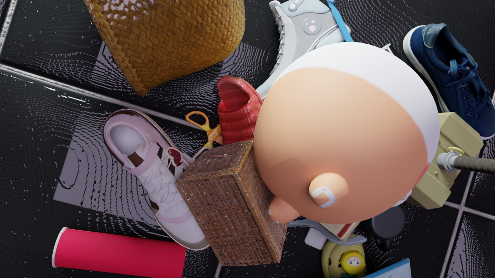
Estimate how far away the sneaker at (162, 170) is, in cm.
60.2
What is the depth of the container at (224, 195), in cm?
60.5
